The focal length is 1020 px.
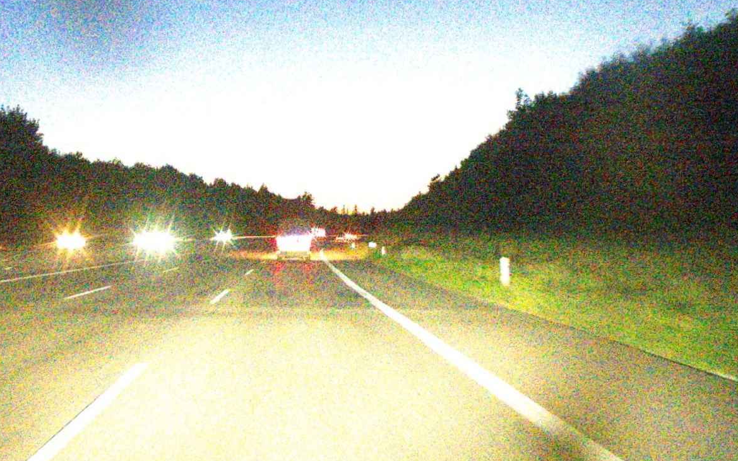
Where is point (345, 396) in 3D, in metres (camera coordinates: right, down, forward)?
(-0.22, 1.50, 9.67)

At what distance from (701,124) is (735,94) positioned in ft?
10.4

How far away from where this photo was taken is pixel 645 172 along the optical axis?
4092cm

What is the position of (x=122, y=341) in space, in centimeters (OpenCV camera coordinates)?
(-338, 145, 1383)

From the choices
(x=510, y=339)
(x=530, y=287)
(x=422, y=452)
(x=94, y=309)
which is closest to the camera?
(x=422, y=452)

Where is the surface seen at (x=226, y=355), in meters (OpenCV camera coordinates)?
(-1.74, 1.46, 12.37)

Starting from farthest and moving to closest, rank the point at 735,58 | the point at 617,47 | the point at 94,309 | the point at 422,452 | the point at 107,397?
the point at 617,47 → the point at 735,58 → the point at 94,309 → the point at 107,397 → the point at 422,452

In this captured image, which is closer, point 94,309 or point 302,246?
point 94,309

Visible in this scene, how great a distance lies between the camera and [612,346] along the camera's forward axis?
1443cm

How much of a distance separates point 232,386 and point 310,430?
2276 mm

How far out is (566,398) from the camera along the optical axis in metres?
9.74

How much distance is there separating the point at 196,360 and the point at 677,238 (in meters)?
17.3

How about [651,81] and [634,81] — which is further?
[634,81]

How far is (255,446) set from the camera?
7252 millimetres

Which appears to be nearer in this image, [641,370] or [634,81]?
[641,370]

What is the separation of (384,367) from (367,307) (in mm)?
9864

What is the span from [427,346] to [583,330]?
4.08 meters

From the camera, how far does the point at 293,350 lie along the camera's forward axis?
1315 cm

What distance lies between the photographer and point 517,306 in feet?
73.7

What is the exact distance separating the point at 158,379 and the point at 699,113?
26952mm

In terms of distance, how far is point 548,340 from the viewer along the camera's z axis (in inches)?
597

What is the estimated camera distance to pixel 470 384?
10.5 m

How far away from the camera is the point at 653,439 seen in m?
7.91
